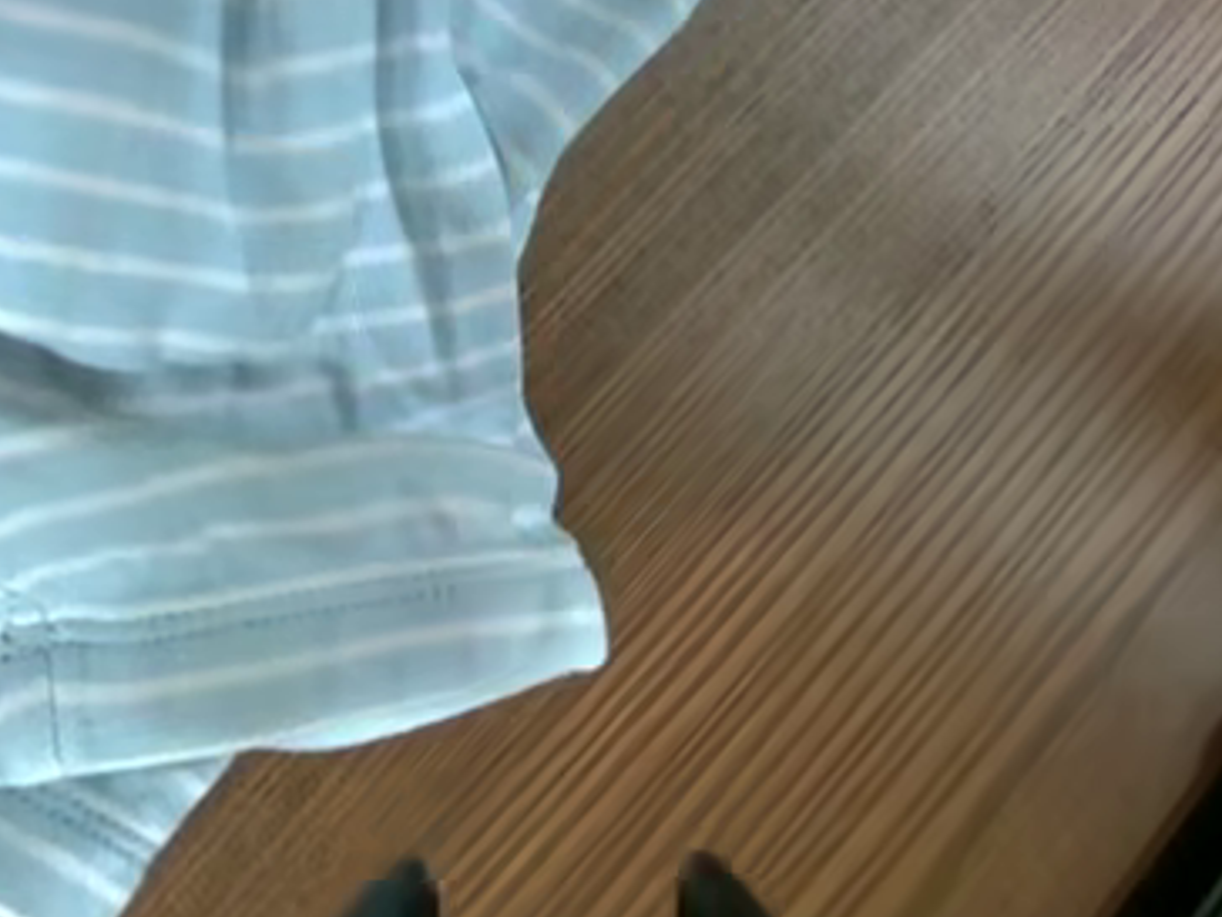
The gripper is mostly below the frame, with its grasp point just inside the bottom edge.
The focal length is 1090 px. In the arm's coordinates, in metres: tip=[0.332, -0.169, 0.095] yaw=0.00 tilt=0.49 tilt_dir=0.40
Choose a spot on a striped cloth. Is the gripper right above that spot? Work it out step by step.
Striped cloth: pixel (179, 539)
Going straight down, the gripper lands at: (337, 629)
Offset right in the picture ~ -0.020 m
Offset up in the picture ~ 0.015 m
Picture right, in the arm's axes = (cos(yaw), sin(yaw)) = (cos(0.00), sin(0.00)) = (1.000, 0.000)
Picture up, in the arm's axes = (-sin(yaw), cos(yaw)) = (0.000, 1.000)
Move = offset right * picture right + offset up * picture up = -0.020 * (1.000, 0.000) + 0.015 * (0.000, 1.000) = (-0.020, 0.015) m
New position = tip + move = (0.332, -0.169) + (-0.020, 0.015) = (0.312, -0.154) m
Length of the move = sqrt((-0.020)**2 + 0.015**2) = 0.025 m
Lined up (within 0.02 m)? 0.025 >= 0.02, so no
